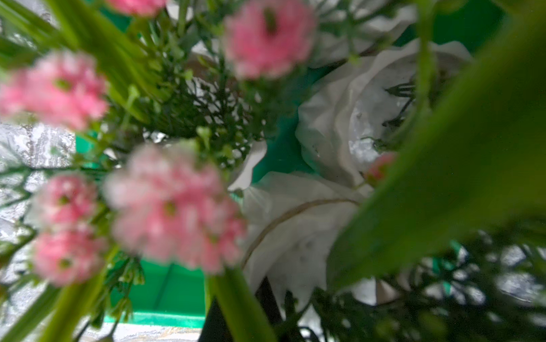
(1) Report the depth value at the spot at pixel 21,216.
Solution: It's 16.8 cm away.
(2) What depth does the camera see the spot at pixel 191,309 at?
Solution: Depth: 15.6 cm.
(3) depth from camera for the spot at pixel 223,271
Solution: Around 4.9 cm.
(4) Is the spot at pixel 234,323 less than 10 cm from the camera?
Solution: yes
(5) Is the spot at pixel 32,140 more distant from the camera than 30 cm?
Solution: no
